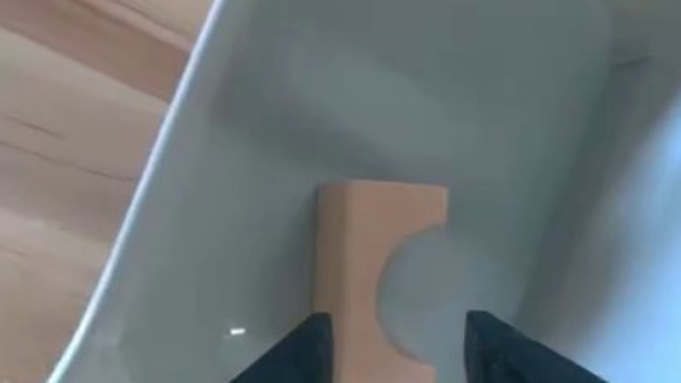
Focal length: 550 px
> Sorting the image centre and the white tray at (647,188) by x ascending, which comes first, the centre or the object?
the centre
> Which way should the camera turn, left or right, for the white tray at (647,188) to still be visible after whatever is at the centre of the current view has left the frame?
right
